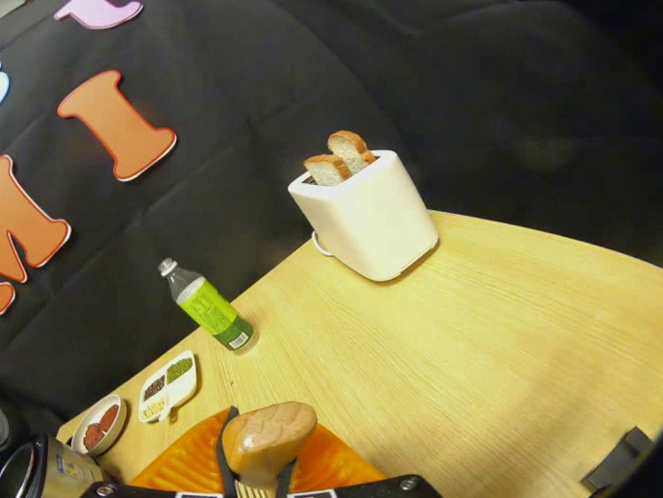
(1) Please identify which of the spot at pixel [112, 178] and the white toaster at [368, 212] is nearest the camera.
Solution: the white toaster at [368, 212]
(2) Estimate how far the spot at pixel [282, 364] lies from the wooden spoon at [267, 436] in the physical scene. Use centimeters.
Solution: approx. 32.8cm
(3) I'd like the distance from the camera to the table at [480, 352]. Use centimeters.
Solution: approx. 25.4cm
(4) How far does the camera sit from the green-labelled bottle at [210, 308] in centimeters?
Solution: approx. 42.1cm
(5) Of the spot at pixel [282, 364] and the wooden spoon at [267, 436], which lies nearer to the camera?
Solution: the wooden spoon at [267, 436]
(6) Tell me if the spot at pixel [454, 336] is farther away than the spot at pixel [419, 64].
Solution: no
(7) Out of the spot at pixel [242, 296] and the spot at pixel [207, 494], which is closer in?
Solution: the spot at pixel [207, 494]
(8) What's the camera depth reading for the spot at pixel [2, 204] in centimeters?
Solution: approx. 37.5cm
